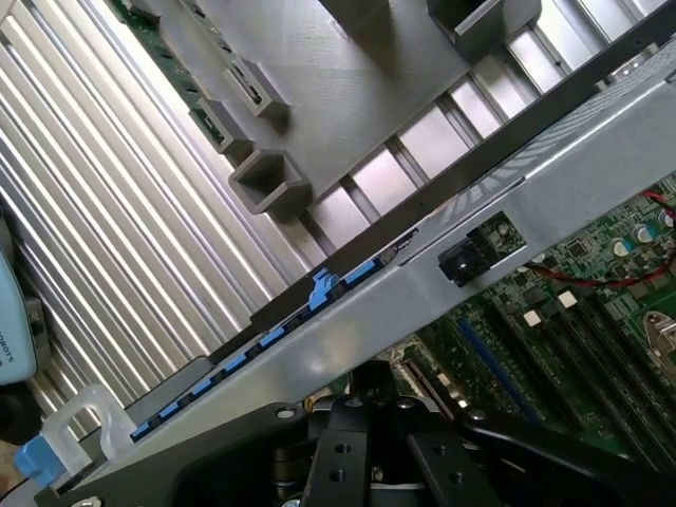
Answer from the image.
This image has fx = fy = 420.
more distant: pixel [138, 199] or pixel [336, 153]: pixel [138, 199]
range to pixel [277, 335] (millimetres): 149
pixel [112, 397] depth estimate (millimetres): 200
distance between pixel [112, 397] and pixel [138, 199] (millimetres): 185
